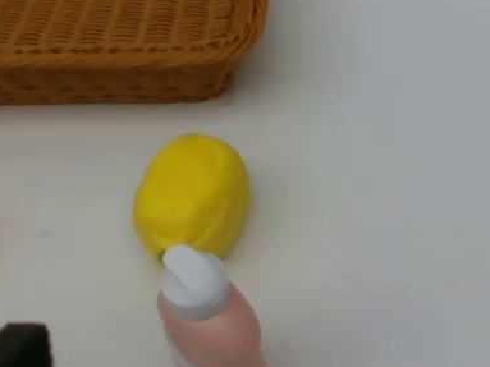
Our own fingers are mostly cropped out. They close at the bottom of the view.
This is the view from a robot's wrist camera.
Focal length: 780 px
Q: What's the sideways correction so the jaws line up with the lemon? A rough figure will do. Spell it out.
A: left: six centimetres
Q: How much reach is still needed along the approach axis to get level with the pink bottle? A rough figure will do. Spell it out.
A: eighteen centimetres
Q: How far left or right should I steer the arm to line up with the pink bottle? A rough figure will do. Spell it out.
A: left: four centimetres
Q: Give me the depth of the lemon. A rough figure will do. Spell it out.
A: forty-four centimetres
